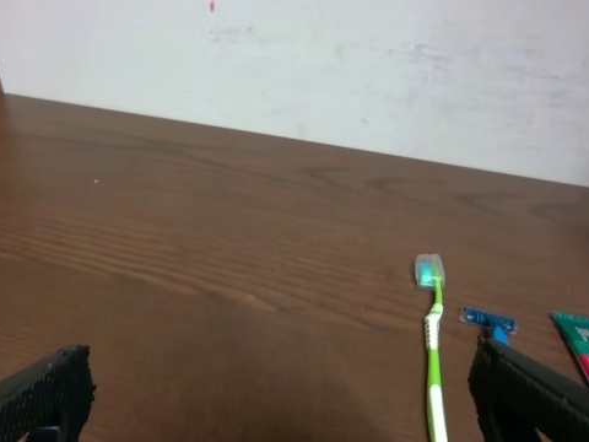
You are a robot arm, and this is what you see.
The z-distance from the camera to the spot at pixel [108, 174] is 46.5 centimeters.
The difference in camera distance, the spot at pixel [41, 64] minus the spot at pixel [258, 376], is 33.9 centimeters.
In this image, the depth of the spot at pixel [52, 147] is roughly 50.4 centimeters.
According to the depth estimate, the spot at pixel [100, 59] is 59.0 centimeters from the camera.
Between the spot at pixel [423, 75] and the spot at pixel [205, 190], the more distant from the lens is the spot at pixel [423, 75].
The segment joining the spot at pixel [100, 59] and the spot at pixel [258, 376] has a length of 54.9 centimeters.
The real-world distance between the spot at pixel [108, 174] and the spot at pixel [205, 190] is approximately 12.1 centimeters.
